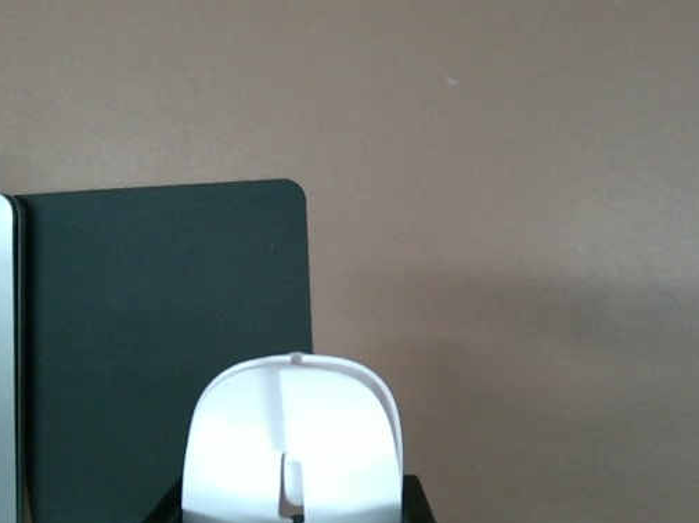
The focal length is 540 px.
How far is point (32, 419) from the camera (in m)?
0.286
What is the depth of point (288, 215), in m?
0.267
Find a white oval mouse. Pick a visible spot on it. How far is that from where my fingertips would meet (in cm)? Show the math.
Where the fingertips would meet: at (297, 518), depth ≈ 16.4 cm
White oval mouse: at (294, 472), depth ≈ 13.2 cm
Ahead = object depth - fingertip depth = 13.2 - 16.4 = -3.2 cm
Right of the fingertips ≈ 0.1 cm
Down from the fingertips ≈ -2.4 cm
Total distance = √(ahead² + right² + down²) = √((-3.2)² + 0.1² + (-2.4)²) = 4.0 cm
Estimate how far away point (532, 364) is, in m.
0.270
